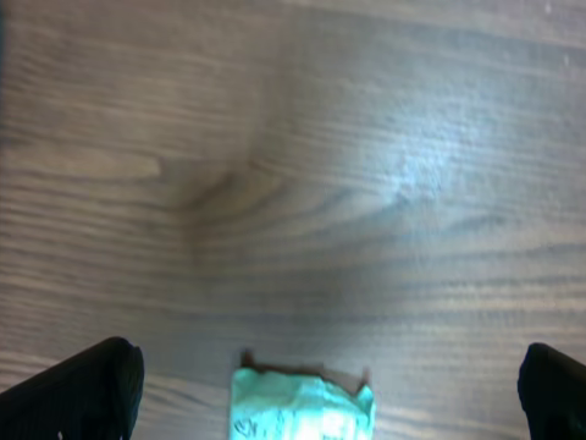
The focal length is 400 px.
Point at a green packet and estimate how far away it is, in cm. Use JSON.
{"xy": [289, 407], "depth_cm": 20.8}
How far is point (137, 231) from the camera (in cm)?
21.7
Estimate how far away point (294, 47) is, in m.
0.203
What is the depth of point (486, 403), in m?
0.227
